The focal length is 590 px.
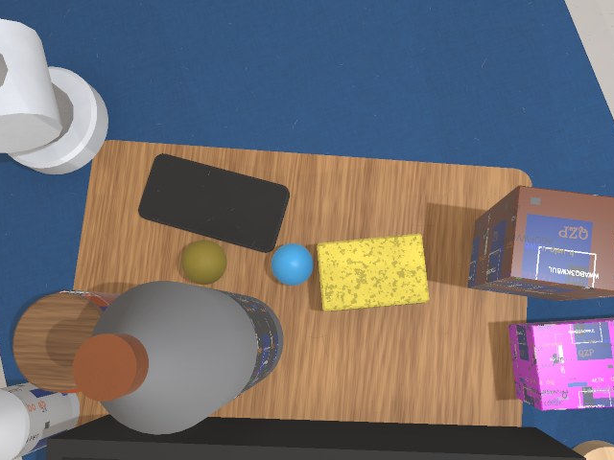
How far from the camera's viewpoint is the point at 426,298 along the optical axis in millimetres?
526

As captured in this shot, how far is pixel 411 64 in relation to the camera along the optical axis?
601 mm

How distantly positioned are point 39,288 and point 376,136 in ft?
1.22

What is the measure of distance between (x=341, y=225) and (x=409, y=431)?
0.654 feet

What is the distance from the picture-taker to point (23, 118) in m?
0.49

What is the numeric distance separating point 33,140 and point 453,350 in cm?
43.1

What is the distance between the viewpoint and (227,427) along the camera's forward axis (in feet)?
1.68

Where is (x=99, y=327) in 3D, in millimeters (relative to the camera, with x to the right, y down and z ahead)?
(-116, 55, 332)

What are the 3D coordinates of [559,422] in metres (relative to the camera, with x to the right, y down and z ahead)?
(0.230, 0.175, 0.541)

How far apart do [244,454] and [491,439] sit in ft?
0.66

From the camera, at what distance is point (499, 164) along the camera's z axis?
57.9 centimetres

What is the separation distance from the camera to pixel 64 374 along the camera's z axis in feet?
1.51

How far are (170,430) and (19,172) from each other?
1.313ft

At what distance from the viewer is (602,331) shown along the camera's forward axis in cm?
47.6

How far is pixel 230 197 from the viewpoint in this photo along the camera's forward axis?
0.59 meters

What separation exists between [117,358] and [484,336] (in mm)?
385

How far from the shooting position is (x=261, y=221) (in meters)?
0.58

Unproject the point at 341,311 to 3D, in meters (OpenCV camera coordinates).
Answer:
(0.033, 0.079, 0.570)
